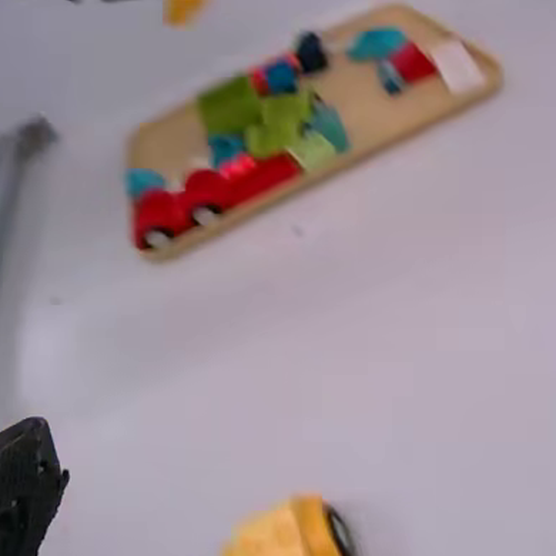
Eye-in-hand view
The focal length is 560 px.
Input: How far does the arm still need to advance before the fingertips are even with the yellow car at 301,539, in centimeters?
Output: 9.7 centimeters
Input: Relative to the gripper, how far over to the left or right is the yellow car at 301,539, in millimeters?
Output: left: 11 millimeters
